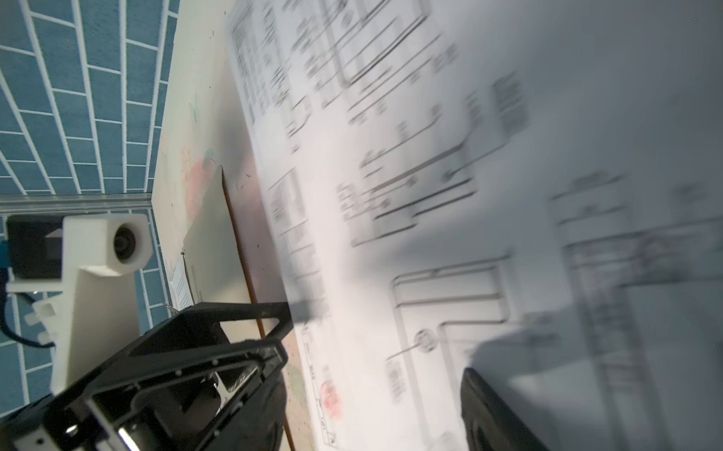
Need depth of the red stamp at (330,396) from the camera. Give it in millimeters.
167 millimeters

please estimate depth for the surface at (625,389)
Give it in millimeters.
63 millimeters

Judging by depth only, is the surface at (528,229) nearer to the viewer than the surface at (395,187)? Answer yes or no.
yes

